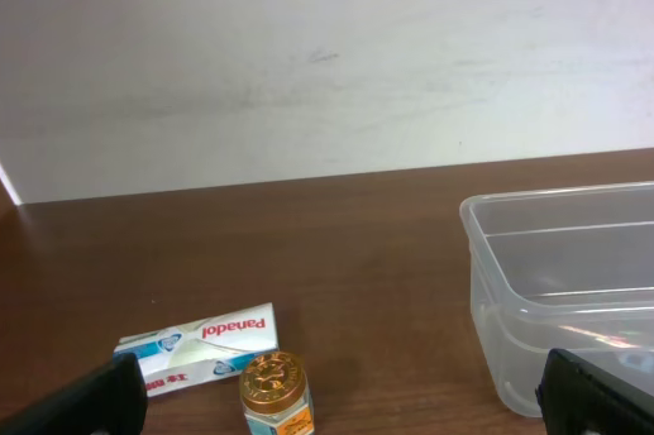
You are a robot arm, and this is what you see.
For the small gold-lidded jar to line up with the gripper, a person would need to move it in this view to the right.
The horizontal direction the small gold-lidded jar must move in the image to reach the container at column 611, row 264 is right.
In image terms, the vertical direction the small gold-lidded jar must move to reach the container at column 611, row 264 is up.
